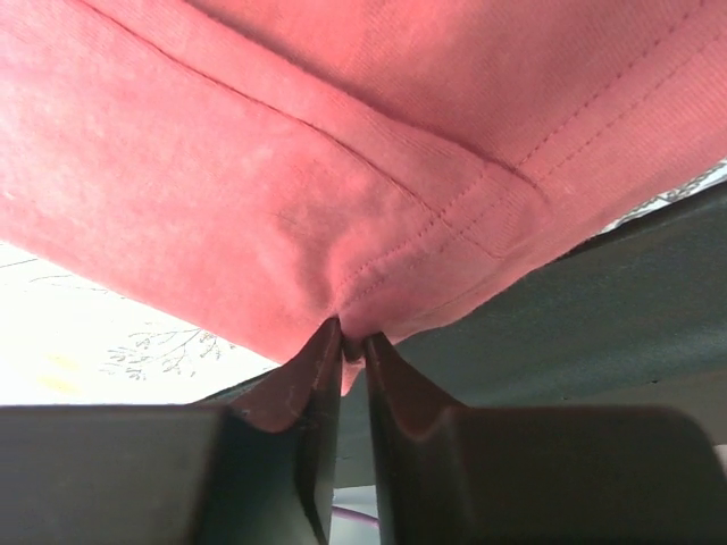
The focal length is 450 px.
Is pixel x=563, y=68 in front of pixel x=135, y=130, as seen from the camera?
yes
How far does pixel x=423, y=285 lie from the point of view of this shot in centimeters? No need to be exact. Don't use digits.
twelve centimetres
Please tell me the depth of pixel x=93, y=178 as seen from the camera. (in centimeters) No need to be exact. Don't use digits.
twelve centimetres
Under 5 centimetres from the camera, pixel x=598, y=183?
no
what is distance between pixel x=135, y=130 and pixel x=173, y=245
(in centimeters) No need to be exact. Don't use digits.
four centimetres
